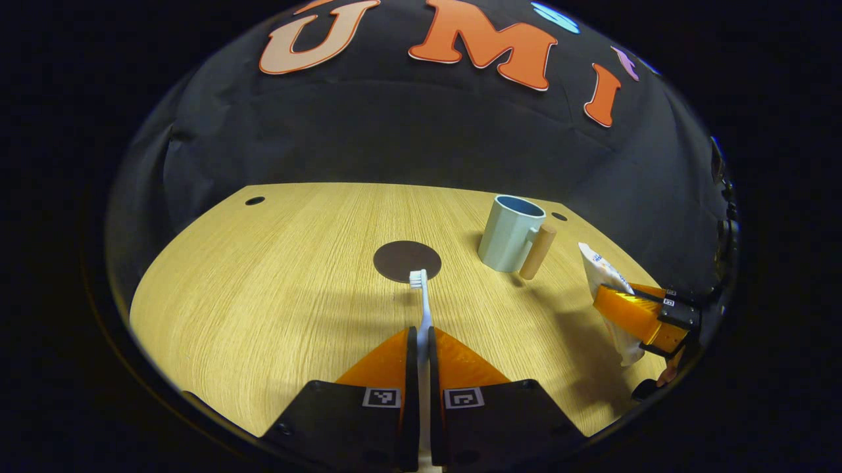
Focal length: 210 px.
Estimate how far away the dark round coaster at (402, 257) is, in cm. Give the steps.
Actual size ≈ 9.0 cm
Edge pixels: (373, 261), (441, 261)
Size in the image = 441 − 373 = 68 px
Depth = focal length × actual size ÷ size in the image = 210 × 9.0 ÷ 68 = 27.8 cm
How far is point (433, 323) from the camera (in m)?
0.19
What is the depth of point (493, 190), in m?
0.59
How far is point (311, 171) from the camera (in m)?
0.50
